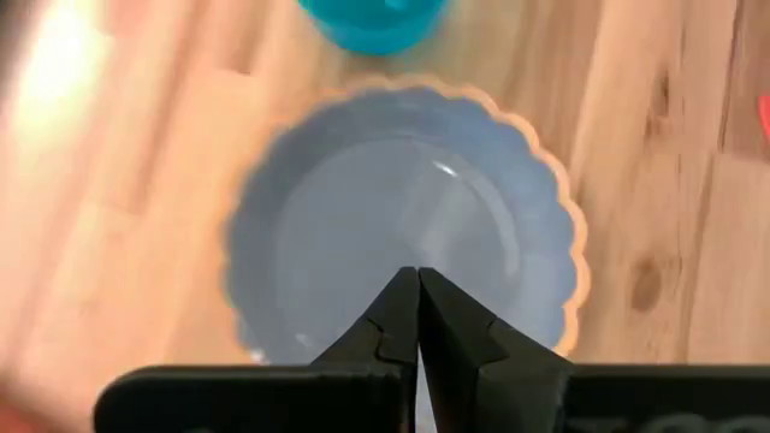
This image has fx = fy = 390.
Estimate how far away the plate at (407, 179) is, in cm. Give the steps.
Real size: about 21.4 cm
Edge pixels: (230, 226), (581, 213)
Size in the image = sqrt((581 - 230)^2 + (226 - 213)^2) = 351 px
Distance from the camera = focal length * real size / size in the image = 390 * 21.4 / 351 = 23.8 cm
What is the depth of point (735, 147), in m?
0.254
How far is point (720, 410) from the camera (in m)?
0.036
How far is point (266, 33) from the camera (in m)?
0.269
